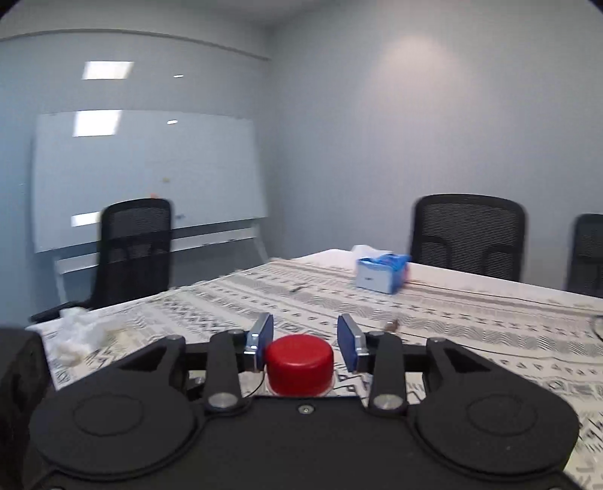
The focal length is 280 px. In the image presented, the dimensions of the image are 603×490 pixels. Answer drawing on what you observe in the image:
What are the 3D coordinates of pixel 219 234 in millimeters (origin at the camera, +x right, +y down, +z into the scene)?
(-639, -134, 2050)

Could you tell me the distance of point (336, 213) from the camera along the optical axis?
2059 mm

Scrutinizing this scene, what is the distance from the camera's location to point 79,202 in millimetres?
1304

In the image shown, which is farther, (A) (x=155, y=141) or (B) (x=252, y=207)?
(B) (x=252, y=207)

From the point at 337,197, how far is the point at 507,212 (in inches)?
54.20

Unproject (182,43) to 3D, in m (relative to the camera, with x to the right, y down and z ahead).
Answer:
(-1.036, -1.780, 1.733)

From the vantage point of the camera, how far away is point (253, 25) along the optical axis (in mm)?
2143

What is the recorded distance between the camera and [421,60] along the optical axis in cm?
142.1

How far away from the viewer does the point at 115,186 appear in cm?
148.1

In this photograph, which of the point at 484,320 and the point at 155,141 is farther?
the point at 155,141

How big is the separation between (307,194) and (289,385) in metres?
2.173

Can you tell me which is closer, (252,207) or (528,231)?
(528,231)

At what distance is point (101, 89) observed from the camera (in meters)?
1.359

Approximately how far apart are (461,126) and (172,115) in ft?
6.493

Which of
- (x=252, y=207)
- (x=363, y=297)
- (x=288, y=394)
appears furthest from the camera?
(x=252, y=207)

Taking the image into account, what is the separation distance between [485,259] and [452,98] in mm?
1132

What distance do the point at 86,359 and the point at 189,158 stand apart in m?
1.824

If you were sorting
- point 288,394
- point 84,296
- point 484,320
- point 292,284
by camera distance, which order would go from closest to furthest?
point 288,394
point 484,320
point 292,284
point 84,296

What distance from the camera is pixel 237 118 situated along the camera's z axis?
2161mm

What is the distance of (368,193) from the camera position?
1.865m

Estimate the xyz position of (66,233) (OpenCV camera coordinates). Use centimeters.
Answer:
(-143.2, -11.6, 123.8)

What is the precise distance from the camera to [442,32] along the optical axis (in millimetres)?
1257

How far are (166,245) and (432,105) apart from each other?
1.659m
